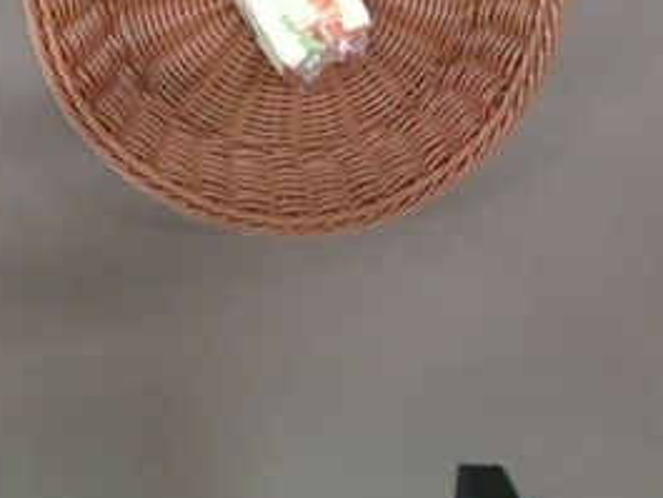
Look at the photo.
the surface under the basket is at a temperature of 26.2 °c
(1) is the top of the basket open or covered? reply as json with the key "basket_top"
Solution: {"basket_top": "open"}
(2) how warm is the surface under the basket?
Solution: the surface is at 26.2 °c.
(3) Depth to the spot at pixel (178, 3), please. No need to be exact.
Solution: Approximately 546 mm.
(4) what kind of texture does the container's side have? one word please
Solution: woven
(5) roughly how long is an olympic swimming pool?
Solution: 50 metres
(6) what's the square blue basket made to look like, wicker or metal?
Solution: wicker, but it's round and reddish-brown
